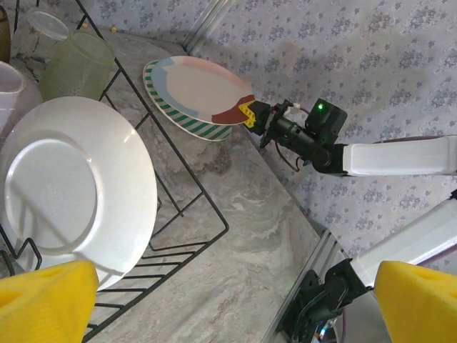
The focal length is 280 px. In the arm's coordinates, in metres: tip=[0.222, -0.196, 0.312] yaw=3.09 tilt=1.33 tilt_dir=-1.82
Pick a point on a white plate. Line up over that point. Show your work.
White plate: pixel (78, 182)
Where the gripper would land: below the image
Error right in the image ≈ -0.055 m
Error up in the image ≈ 0.133 m
Image right, in the arm's axes = (cos(yaw), sin(yaw)) = (cos(3.09), sin(3.09)) = (-0.999, 0.052)
Image up, in the arm's axes = (-sin(yaw), cos(yaw)) = (-0.052, -0.999)
Move = error right × image right + error up × image up = -0.055 × (-0.999, 0.052) + 0.133 × (-0.052, -0.999) = (0.048, -0.136) m
Target = tip + move = (0.222, -0.196) + (0.048, -0.136) = (0.270, -0.332) m
Distance to move = √(0.048² + (-0.136)²) = 0.144 m
Lined up to begin with (within 0.02 m)? 0.144 ≥ 0.02, so no
